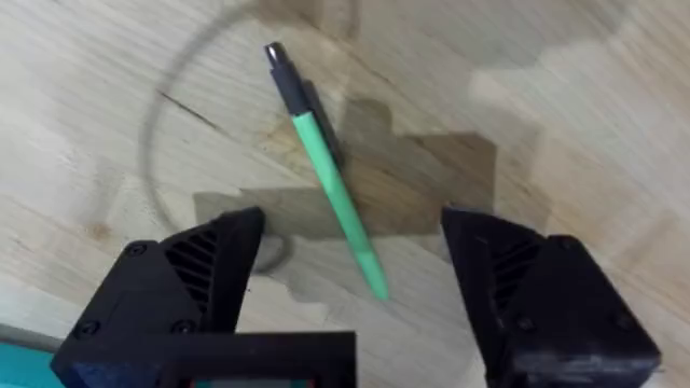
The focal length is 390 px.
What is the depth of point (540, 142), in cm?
19.7
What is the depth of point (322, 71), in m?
0.18
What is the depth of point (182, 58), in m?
0.18
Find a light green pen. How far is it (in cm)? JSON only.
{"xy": [284, 71], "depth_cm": 17.5}
